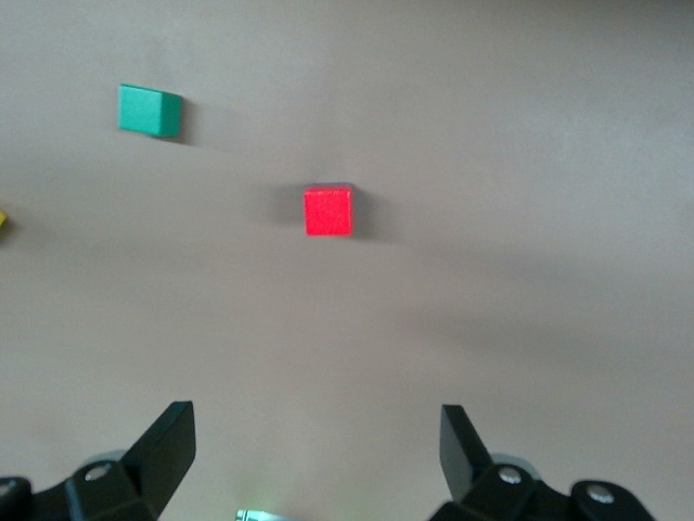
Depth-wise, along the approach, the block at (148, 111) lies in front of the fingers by 33.2 cm.
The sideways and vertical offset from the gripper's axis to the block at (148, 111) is 21.3 cm to the left and 19.3 cm up.
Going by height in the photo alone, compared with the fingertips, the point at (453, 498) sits lower.
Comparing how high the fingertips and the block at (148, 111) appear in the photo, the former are lower.
